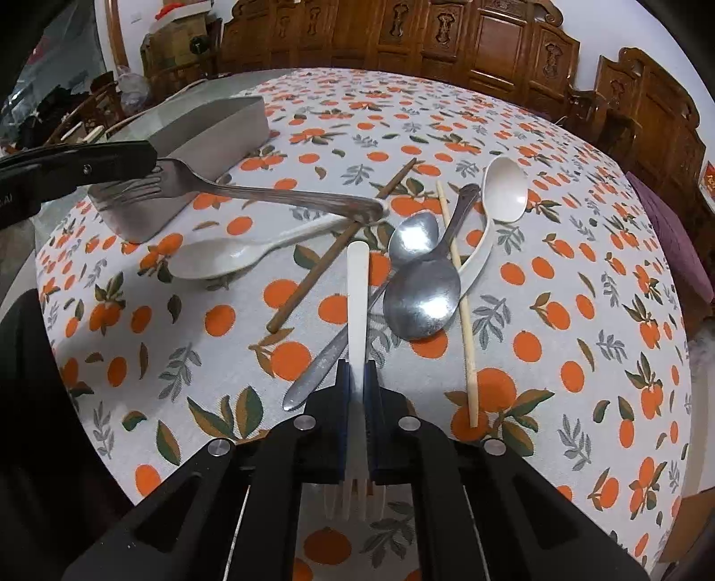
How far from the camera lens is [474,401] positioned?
12.1cm

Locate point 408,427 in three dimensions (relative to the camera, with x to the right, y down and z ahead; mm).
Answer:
(16, 38, 78)

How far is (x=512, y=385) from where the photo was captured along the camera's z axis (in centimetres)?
12.6

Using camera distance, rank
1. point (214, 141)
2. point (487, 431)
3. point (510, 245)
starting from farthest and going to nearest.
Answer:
point (214, 141)
point (510, 245)
point (487, 431)

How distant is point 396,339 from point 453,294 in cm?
3.8

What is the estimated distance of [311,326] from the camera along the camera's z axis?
5.75 inches

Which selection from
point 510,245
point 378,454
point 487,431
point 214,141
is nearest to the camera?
point 378,454

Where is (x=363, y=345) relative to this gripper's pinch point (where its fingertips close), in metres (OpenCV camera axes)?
(0.002, -0.015, 0.005)

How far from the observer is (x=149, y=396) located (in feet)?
0.394

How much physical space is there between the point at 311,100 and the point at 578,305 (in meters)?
0.457

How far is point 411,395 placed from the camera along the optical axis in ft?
0.413

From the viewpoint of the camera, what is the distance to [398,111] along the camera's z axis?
32.4 centimetres

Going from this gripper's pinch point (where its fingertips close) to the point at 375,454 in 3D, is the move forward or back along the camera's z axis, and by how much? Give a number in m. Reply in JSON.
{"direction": "back", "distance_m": 0.058}

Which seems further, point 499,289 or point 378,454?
point 499,289

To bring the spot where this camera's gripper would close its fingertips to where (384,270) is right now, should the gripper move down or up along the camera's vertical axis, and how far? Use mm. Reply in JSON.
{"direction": "up", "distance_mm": 56}

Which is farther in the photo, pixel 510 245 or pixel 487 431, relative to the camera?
pixel 510 245

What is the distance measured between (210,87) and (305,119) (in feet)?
2.089

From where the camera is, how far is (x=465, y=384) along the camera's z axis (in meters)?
0.128

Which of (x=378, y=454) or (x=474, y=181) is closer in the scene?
(x=378, y=454)

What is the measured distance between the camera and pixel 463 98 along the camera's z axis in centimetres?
40.3

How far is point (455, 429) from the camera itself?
11.6 centimetres

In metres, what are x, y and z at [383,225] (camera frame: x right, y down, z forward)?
(0.019, -0.053, 0.187)

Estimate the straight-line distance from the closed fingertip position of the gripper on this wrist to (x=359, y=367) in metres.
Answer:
0.006

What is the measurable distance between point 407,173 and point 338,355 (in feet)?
0.578

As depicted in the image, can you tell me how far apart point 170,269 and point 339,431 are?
15.4 cm

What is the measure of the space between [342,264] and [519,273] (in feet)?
0.397

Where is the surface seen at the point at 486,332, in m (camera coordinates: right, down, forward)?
(0.074, 0.018, 0.143)
